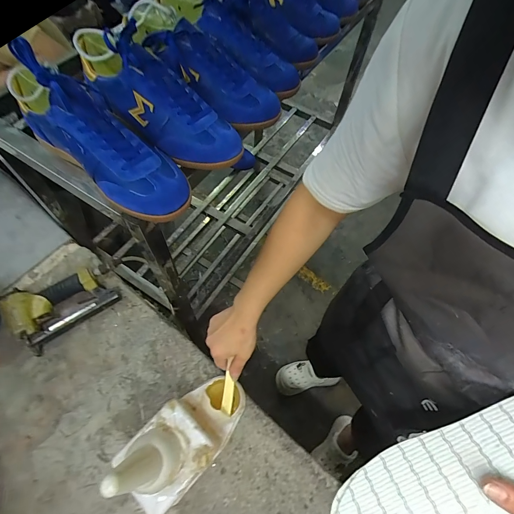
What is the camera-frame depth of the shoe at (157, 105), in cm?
41.3
